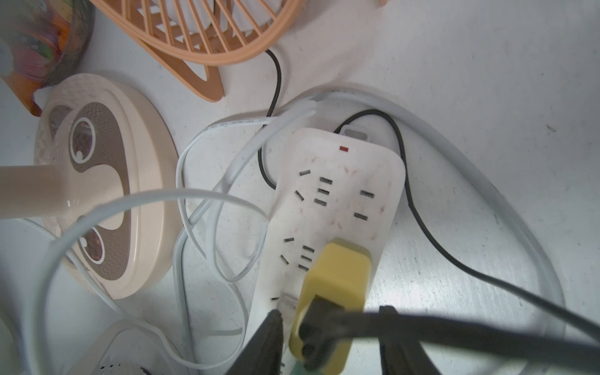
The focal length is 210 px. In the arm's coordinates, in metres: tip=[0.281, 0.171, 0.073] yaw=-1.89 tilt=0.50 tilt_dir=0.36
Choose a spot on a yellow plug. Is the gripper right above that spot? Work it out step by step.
Yellow plug: pixel (340, 285)
Where the gripper would land: (315, 312)
Offset right in the image ≈ 0.010 m
Offset up in the image ≈ 0.013 m
Image right, in the arm's axes = (cos(yaw), sin(yaw)) = (cos(-1.89), sin(-1.89)) = (-0.314, -0.949)
Image up, in the arm's axes = (-sin(yaw), cos(yaw)) = (0.949, -0.314)
Move = offset right × image right + offset up × image up = 0.010 × (-0.314, -0.949) + 0.013 × (0.949, -0.314) = (0.009, -0.014) m
Target = tip + move = (0.281, 0.171) + (0.009, -0.014) = (0.290, 0.157) m
Length of the move = √(0.009² + (-0.014)²) = 0.017 m
Lined up (within 0.02 m)? 0.017 < 0.02, so yes
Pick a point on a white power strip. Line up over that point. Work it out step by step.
White power strip: pixel (340, 181)
Where the gripper would land: (315, 312)
Offset right in the image ≈ 0.002 m
Offset up in the image ≈ 0.053 m
Image right, in the arm's axes = (cos(yaw), sin(yaw)) = (cos(-1.89), sin(-1.89)) = (-0.314, -0.949)
Image up, in the arm's axes = (-sin(yaw), cos(yaw)) = (0.949, -0.314)
Move = offset right × image right + offset up × image up = 0.002 × (-0.314, -0.949) + 0.053 × (0.949, -0.314) = (0.050, -0.019) m
Target = tip + move = (0.281, 0.171) + (0.050, -0.019) = (0.331, 0.152) m
Length of the move = √(0.050² + (-0.019)²) = 0.053 m
Lined up already (within 0.02 m)? 0.053 ≥ 0.02, so no
